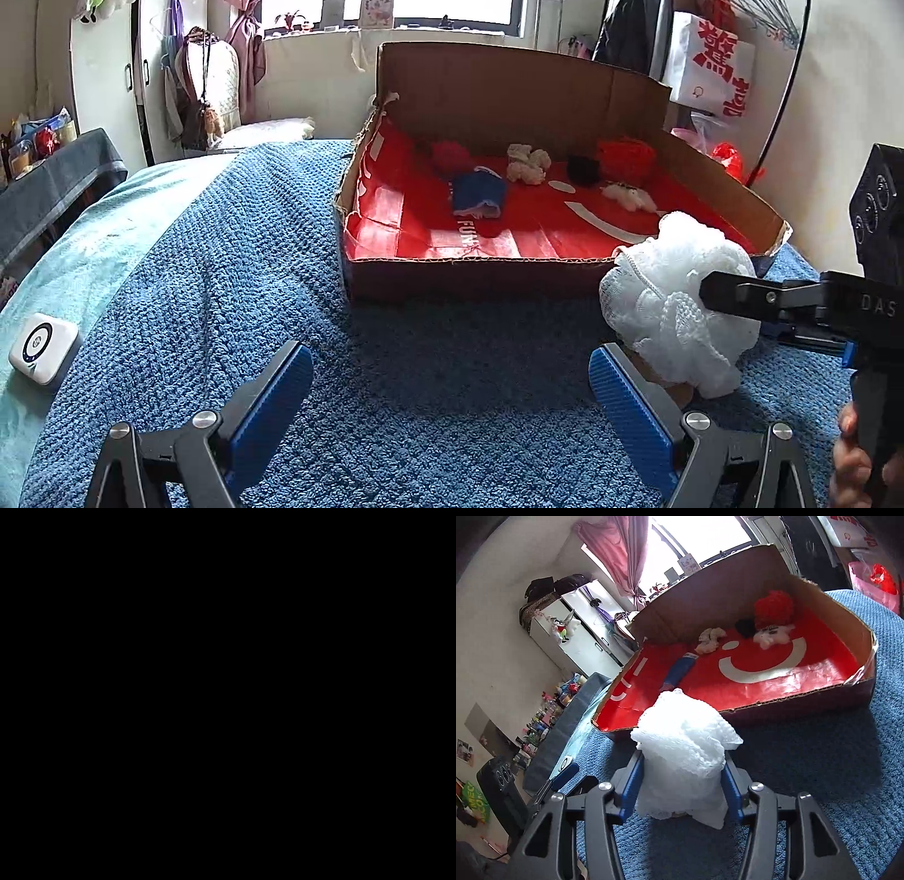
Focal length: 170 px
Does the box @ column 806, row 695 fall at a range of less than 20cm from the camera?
yes
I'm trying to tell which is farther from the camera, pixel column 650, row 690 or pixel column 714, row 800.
pixel column 650, row 690
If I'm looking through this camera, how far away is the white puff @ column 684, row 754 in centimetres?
around 9.5cm
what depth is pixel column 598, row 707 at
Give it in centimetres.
around 27.8cm
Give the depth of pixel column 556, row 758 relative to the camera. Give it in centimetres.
around 108.5cm
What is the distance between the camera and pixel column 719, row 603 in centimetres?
around 28.4cm
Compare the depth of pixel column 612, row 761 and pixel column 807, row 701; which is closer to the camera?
pixel column 807, row 701
